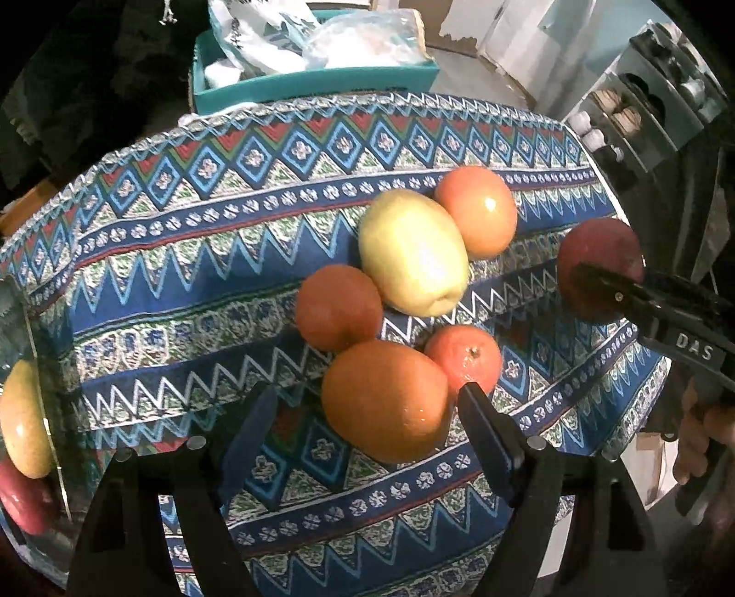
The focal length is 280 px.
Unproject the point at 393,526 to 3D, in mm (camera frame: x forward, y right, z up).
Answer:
(133, 17, -132)

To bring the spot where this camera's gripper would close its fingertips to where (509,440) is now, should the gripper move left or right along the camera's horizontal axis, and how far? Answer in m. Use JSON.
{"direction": "right", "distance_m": 0.045}

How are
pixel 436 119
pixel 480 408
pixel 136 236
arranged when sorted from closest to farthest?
pixel 480 408 → pixel 136 236 → pixel 436 119

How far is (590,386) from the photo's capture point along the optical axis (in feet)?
0.621

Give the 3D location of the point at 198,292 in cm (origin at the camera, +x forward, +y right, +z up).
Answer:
(15.0, -10.2, 1.1)

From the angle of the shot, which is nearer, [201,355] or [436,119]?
[201,355]

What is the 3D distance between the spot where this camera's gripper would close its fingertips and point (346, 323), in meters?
0.030

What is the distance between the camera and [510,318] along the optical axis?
0.657 feet

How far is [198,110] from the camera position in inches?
9.20

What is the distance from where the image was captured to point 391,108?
20.5cm

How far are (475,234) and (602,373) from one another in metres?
0.199

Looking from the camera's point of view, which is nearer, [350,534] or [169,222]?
[350,534]

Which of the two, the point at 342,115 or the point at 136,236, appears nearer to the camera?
the point at 136,236

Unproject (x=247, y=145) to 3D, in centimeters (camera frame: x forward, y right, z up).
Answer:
(17.4, -9.0, 12.4)

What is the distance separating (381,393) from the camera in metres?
0.109

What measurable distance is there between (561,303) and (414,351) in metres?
0.183

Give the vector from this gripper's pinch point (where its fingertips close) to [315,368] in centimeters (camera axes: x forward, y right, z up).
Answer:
(3.0, -2.9, 0.1)

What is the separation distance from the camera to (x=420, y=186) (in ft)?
0.696

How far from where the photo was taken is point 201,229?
0.159 m

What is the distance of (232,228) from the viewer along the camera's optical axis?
0.549ft

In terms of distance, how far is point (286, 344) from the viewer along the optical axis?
15.9 cm

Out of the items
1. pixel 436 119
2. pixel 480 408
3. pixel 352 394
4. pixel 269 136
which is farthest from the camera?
pixel 436 119

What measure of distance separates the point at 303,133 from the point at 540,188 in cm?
25.0

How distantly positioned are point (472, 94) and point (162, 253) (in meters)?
1.312

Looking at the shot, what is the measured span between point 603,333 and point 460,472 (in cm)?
21.1

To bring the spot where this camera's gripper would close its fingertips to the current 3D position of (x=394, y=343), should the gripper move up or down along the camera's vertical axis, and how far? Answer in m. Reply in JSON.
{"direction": "up", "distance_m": 0.019}
